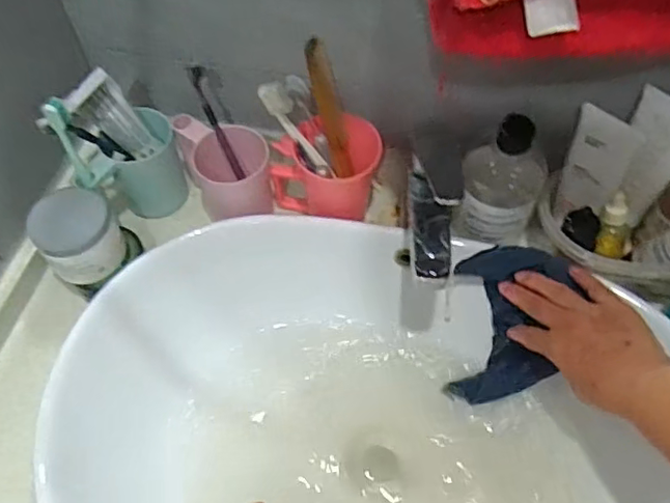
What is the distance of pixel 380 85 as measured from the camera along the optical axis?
0.603 metres

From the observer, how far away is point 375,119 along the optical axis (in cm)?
61.6

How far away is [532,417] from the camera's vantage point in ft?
1.970

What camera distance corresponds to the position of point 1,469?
1.830 ft

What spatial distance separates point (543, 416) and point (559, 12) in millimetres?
392

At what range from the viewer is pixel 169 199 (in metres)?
0.685

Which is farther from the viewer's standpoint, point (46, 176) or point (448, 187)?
point (46, 176)

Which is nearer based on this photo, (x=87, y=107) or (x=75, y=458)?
(x=75, y=458)

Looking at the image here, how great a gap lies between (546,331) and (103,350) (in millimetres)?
390

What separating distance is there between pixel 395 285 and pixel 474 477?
7.86 inches

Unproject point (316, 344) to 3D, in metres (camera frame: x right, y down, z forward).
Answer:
(-0.019, 0.096, 0.632)

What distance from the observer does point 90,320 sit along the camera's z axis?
1.775 feet

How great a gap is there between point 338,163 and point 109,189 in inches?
11.00

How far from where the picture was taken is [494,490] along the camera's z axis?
56.8 cm

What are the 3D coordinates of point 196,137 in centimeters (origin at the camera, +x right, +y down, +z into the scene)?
(-13.9, -11.4, 61.6)

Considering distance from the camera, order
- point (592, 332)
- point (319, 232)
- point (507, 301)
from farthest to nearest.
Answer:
point (319, 232) > point (507, 301) > point (592, 332)

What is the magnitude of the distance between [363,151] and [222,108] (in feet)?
0.553

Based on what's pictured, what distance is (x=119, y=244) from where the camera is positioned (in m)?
0.604

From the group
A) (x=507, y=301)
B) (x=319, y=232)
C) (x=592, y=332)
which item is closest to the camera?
(x=592, y=332)

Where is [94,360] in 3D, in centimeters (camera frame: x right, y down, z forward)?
(-20.9, 9.5, 53.4)

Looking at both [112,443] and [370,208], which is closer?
[112,443]

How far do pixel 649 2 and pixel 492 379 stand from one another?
378 millimetres

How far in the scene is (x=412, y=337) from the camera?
632 millimetres
